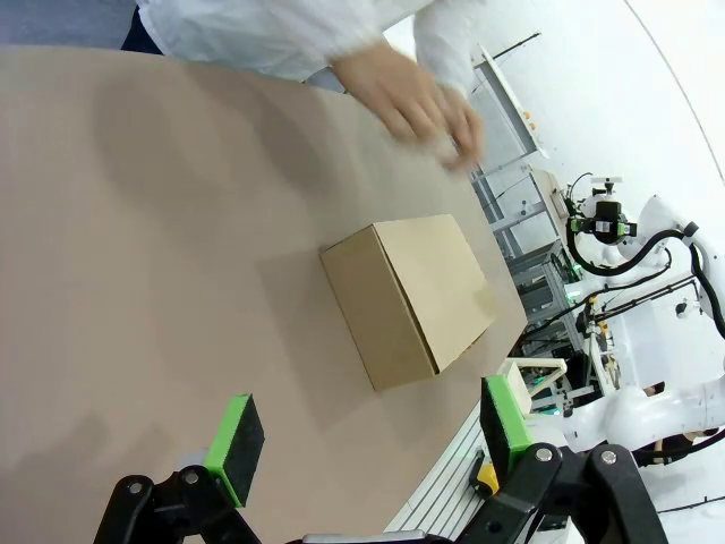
The z-distance from the camera to point 588,147 is 3350 millimetres.
From the camera's viewpoint, the farther of point 582,40 and point 639,439 is point 582,40.
Of point 244,304 and point 99,296, the more distant from the viewpoint is point 244,304.
In the depth comparison of point 636,281 and point 45,67, the closer one is point 45,67.
As the crow flies, point 45,67 to point 244,304 is 310 millimetres.
